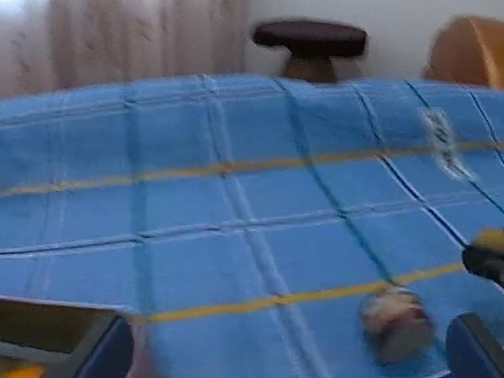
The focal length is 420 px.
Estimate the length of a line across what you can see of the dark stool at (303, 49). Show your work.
Real size ~ 52.3 cm
Edge pixels: (256, 44), (359, 56)
Size in the image = sqrt((359 - 256)**2 + (56 - 44)**2) = 104 px
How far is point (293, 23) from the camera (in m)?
2.14
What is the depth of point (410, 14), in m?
2.21
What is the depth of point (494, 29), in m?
1.28
